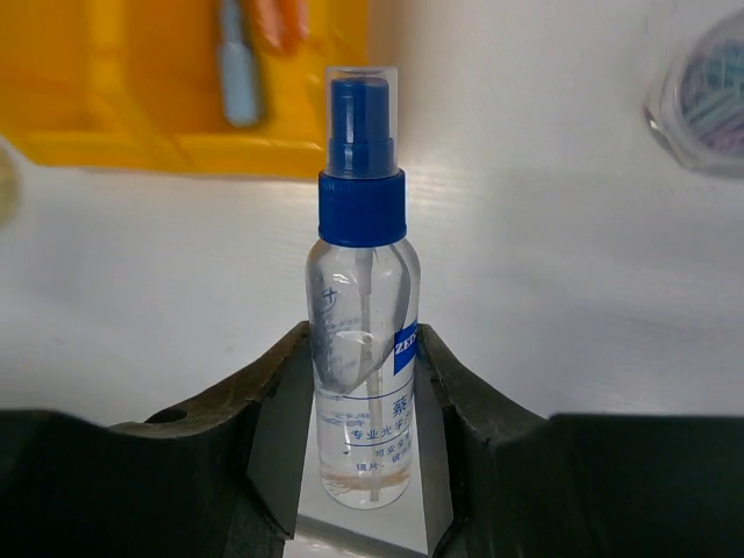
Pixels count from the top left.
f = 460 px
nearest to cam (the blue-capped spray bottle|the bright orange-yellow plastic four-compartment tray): blue-capped spray bottle
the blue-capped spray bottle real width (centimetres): 3.0
